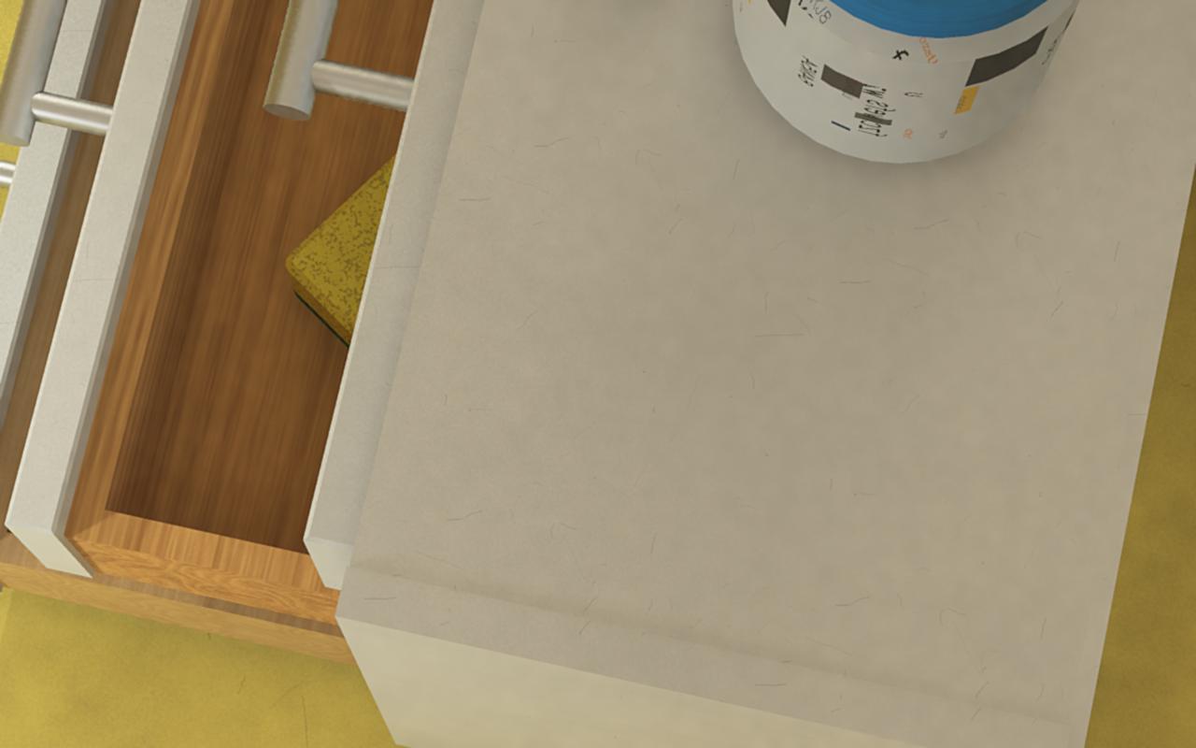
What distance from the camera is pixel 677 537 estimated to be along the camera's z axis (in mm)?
703

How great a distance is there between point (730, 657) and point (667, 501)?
0.114 ft

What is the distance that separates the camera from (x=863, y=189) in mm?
719

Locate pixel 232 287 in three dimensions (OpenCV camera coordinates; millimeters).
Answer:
(-94, -22, 879)

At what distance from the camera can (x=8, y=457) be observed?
0.897m

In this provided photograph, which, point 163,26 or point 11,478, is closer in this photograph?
point 163,26

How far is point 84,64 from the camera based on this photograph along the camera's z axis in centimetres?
90.7

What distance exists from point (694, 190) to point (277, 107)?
10.6 cm

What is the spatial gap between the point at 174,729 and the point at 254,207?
0.160m

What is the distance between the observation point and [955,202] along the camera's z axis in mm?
718

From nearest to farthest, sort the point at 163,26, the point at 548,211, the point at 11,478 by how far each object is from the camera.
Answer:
the point at 548,211 < the point at 163,26 < the point at 11,478

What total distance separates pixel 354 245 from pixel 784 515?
186mm

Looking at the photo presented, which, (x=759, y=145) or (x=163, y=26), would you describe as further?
(x=163, y=26)

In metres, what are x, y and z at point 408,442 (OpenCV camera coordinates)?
(-0.039, 0.014, 0.707)

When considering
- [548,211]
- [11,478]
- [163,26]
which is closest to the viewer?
[548,211]

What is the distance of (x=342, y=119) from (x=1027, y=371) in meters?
0.245

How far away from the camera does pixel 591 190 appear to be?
71.8 cm

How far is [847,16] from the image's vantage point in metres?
0.643

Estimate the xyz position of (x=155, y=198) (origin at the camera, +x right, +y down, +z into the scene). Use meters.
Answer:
(-0.107, -0.042, 0.827)

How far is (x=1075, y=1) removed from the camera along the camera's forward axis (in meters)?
0.653

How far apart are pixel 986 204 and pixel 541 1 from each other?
0.104 metres

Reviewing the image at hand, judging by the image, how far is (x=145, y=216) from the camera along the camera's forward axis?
82.6cm
